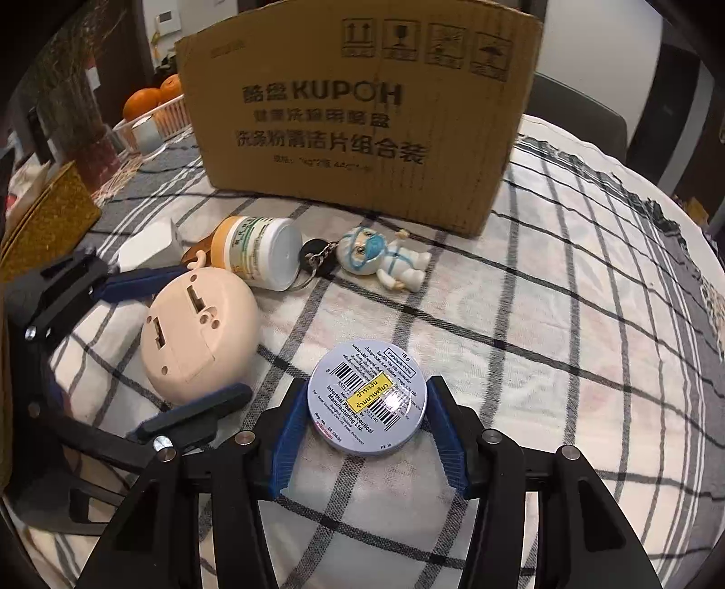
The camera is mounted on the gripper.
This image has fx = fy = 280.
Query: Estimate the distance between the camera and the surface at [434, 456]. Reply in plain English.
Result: The surface at [434, 456] has a depth from the camera of 111 mm.
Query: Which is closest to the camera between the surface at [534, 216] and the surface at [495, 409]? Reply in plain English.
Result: Between the surface at [495, 409] and the surface at [534, 216], the nearer to the camera turns out to be the surface at [495, 409].
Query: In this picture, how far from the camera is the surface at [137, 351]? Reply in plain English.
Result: Relative to the camera, the surface at [137, 351] sits at a depth of 134 mm.
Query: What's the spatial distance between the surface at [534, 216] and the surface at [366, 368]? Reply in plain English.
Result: The actual distance between the surface at [534, 216] and the surface at [366, 368] is close to 199 mm.
